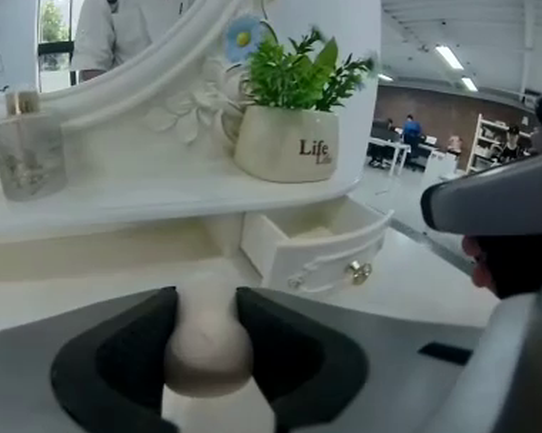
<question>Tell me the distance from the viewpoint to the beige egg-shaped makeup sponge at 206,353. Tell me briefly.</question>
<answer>The distance from the camera to the beige egg-shaped makeup sponge at 206,353 is 7.8 centimetres.</answer>
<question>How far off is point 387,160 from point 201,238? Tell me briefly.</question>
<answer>The distance separating point 201,238 and point 387,160 is roughly 583.1 centimetres.</answer>
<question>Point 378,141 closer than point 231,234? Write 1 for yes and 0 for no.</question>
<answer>0</answer>
